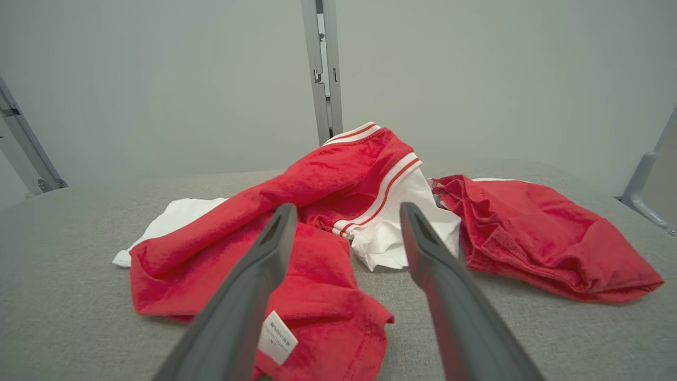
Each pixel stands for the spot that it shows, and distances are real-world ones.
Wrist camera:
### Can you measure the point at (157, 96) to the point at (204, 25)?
I get 10.1 inches.

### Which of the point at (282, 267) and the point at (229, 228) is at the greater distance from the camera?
Looks like the point at (229, 228).

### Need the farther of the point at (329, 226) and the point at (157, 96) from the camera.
I'd go with the point at (157, 96).

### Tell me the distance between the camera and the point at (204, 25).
Close to 26.6 inches.

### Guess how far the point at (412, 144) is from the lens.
Approximately 32.2 inches.

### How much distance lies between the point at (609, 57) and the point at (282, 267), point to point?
I'd say 40.9 inches.

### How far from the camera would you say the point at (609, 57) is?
Close to 26.3 inches.

